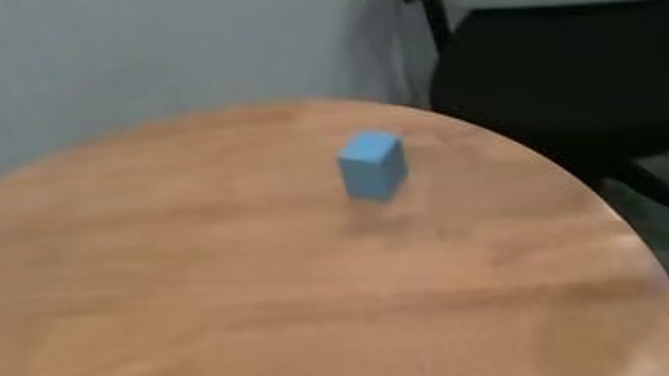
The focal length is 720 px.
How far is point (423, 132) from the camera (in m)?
0.50
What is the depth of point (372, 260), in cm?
40.5
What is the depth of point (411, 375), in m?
0.34
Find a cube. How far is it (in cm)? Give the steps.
Position in the image: (372, 163)
Edge pixels: (371, 132), (371, 199)
Apparent span = 199 − 132 = 67 px
Real span ≈ 4.2 cm
Distance = focal length × real span ÷ apparent span = 720 × 4.2 ÷ 67 = 45.1 cm
